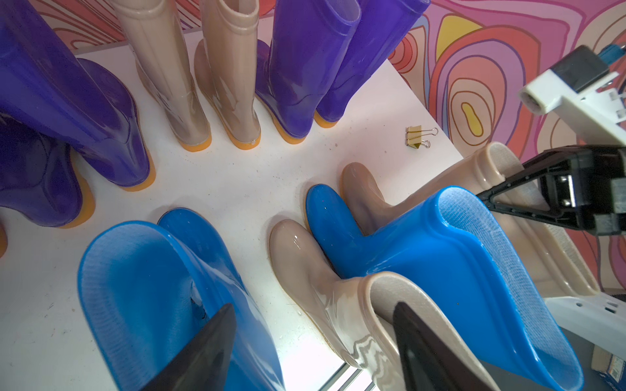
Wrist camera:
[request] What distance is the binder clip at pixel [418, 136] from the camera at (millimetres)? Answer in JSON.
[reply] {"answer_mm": 558}
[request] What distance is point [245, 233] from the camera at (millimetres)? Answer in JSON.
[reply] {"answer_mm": 389}
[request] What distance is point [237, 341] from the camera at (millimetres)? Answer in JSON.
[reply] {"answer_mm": 112}
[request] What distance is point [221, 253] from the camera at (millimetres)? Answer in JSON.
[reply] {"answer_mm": 331}
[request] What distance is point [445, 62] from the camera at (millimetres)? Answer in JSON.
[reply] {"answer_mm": 585}
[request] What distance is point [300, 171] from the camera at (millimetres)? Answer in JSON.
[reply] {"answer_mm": 458}
